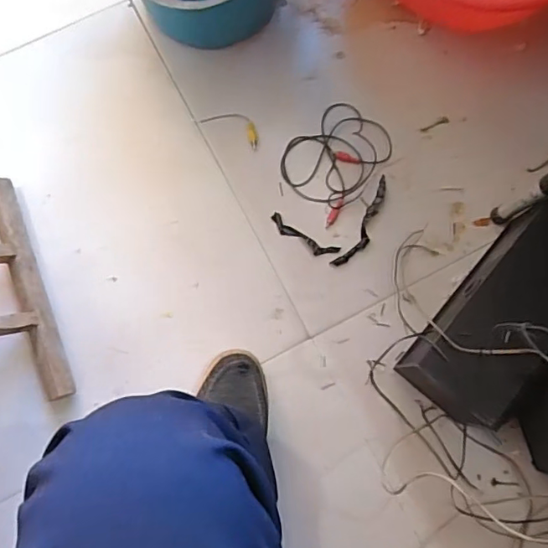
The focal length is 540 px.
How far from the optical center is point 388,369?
2.335ft

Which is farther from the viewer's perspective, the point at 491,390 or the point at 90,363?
the point at 90,363

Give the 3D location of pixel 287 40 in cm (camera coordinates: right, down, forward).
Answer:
(2.1, -36.0, 83.0)

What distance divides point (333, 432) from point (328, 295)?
7.27 inches

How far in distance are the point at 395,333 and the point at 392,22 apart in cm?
47.6

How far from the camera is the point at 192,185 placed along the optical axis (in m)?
0.782

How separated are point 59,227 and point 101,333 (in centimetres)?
16.4

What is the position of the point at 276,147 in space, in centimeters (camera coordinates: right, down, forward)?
(0.3, -18.8, 79.8)

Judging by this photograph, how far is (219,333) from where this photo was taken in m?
0.750

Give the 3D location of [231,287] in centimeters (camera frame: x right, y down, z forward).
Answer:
(-6.0, 2.0, 76.1)

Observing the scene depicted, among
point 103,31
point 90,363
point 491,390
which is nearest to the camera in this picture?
point 491,390

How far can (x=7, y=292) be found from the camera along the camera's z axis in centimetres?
73.6

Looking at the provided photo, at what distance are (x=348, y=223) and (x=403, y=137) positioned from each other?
0.162 meters

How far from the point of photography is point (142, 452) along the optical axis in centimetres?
26.3

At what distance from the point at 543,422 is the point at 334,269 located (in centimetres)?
32.6

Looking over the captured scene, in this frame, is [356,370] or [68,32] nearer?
[356,370]

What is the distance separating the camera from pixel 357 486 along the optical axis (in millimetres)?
697

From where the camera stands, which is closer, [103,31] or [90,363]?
[90,363]

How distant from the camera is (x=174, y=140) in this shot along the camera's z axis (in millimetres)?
790

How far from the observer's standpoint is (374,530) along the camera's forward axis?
27.18 inches

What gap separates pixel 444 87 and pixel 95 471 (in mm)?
754

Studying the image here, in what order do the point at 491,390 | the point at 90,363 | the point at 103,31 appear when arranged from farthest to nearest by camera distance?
1. the point at 103,31
2. the point at 90,363
3. the point at 491,390

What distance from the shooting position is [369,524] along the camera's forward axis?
2.270ft
